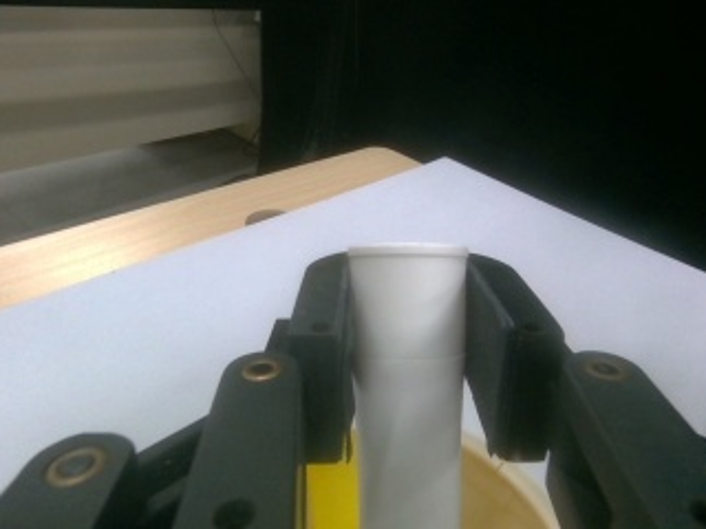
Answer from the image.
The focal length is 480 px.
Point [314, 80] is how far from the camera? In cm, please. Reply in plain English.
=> Point [314, 80] lies at roughly 133.7cm from the camera.
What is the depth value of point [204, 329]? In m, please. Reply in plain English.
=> The distance from the camera to point [204, 329] is 0.292m.
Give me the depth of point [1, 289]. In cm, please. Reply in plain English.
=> Point [1, 289] is at a depth of 32.6cm.
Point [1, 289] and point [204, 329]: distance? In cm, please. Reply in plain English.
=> The actual distance between point [1, 289] and point [204, 329] is close to 15.4cm.
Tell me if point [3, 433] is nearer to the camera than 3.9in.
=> no
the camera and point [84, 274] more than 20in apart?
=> no
